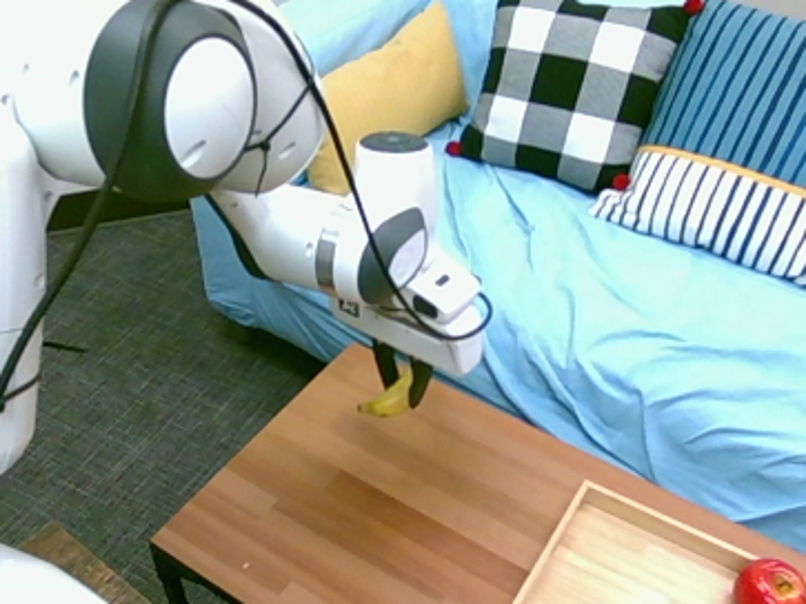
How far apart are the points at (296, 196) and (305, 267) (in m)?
0.070
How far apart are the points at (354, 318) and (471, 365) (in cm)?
16.3
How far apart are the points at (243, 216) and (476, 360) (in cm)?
31.3
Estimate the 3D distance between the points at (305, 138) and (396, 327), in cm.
41.2
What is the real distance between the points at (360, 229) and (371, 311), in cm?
21.4
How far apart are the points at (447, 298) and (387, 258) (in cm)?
12.8
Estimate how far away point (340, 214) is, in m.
0.819
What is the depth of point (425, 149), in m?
0.844
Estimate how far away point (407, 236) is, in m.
0.811
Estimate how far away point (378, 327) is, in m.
1.019
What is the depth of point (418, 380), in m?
1.034
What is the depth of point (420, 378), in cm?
103.0
